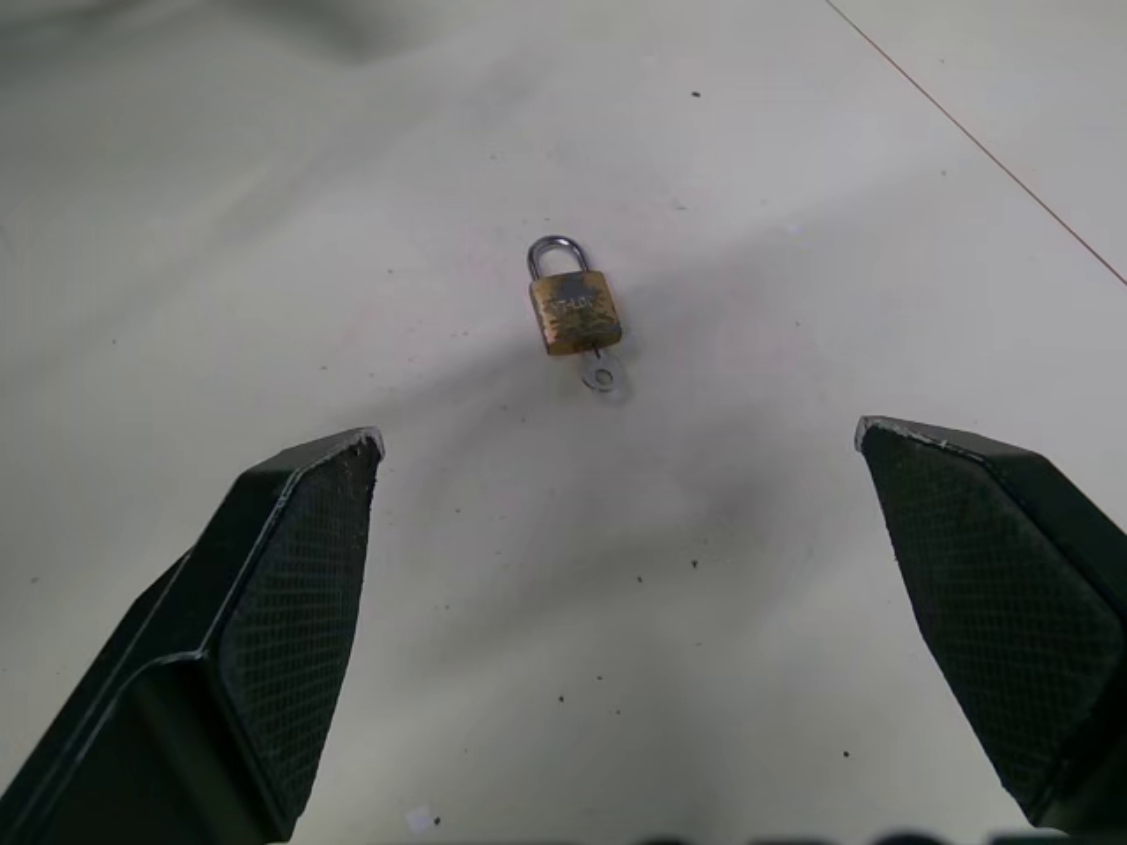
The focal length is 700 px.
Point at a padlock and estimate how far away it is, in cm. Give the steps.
Location: (573, 303)
Endpoints: (534, 304), (607, 282)
Apparent size = sqrt((607 - 534)^2 + (304 - 282)^2) = 76 px
Real size ≈ 2.4 cm
Distance = focal length * real size / apparent size = 700 * 2.4 / 76 = 22.1 cm
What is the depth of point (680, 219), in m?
0.240
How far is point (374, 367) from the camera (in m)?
0.204
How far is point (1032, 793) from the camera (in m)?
0.067
